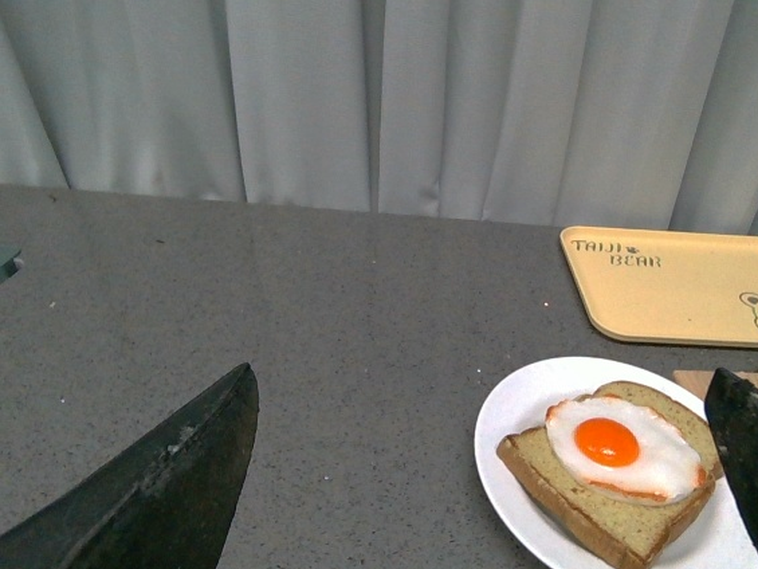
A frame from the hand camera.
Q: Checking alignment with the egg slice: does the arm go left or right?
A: right
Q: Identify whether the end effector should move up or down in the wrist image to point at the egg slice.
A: down
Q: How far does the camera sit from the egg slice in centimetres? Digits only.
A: 35.9
